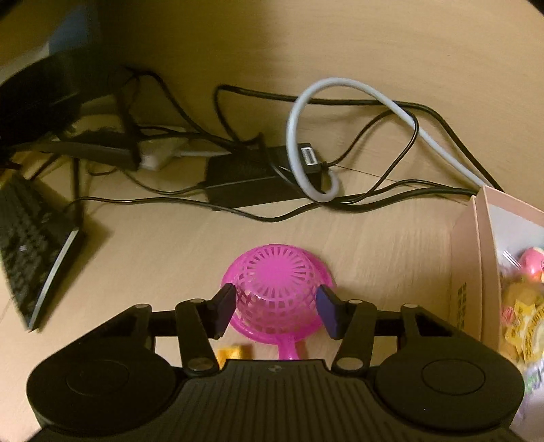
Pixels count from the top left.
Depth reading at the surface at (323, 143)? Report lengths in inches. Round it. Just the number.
10
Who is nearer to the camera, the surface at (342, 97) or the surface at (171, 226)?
surface at (342, 97)
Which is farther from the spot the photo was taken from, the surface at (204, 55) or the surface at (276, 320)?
surface at (204, 55)
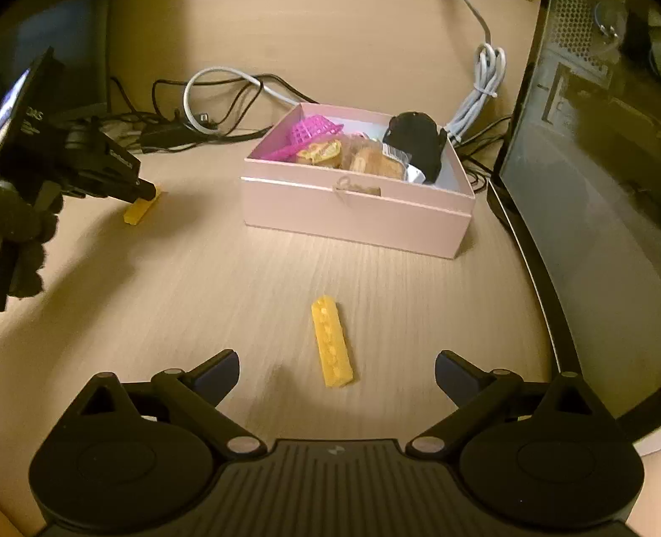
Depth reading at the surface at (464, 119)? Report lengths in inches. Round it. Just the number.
14
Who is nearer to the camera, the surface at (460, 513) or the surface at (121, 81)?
surface at (460, 513)
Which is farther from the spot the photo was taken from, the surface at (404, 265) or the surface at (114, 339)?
surface at (404, 265)
